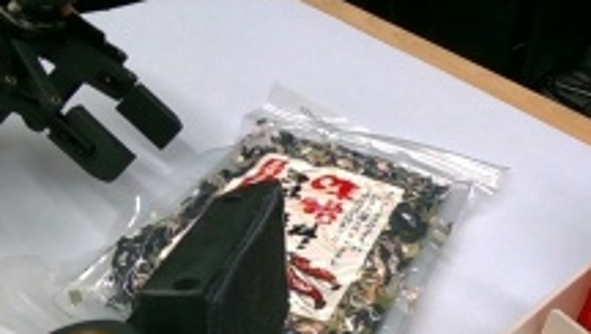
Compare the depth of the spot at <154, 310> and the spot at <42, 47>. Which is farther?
The spot at <42, 47>.

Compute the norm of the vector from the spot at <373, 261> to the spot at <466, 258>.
6.3 cm.

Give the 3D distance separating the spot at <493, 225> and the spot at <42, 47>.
29.2 cm.

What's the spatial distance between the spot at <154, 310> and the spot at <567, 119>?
51.4 cm.

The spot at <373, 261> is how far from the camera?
33.1 cm.

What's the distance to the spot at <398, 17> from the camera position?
170.5 cm.

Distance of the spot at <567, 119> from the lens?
50.9 cm.

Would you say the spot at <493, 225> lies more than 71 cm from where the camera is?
No.

